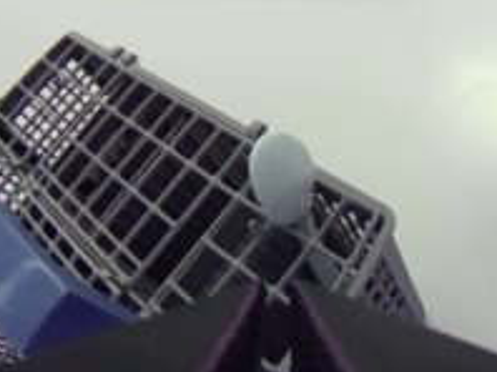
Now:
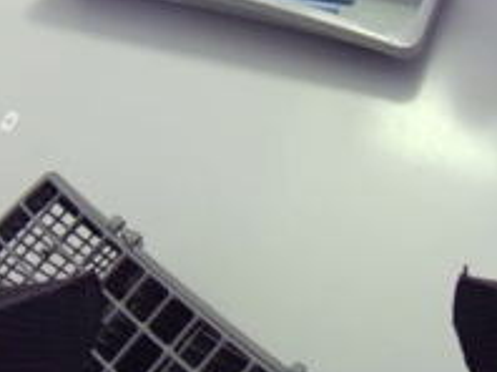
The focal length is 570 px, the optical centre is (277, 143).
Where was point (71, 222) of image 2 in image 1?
[84, 64]
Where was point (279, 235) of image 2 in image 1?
[294, 106]
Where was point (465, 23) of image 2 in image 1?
out of view
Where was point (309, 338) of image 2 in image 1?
hidden
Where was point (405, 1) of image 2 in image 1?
out of view
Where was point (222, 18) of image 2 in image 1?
out of view
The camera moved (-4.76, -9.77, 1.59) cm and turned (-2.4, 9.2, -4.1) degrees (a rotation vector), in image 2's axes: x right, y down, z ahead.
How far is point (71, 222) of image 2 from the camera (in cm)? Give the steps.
In image 1: (84, 64)
Lens distortion: too large to triangulate
Depth by eye ≈ 24.9 cm
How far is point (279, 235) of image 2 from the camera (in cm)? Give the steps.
In image 1: (294, 106)
Lens distortion: small
Without the rotation = (294, 106) rotated by (2.4, -9.2, 4.1) degrees = (206, 80)
Parallax in y = 80 - 235 = -155 px
Pixels from centre = 80 - 143 = -63 px
Depth = (focal length · move down - pixels from centre · move ahead) / parallax = (570 · (-9.77) - (-63) · 1.59) / (-155) = (-5568.9 - (-100.17)) / (-155) = -5468.73 / (-155) = 35.3 cm
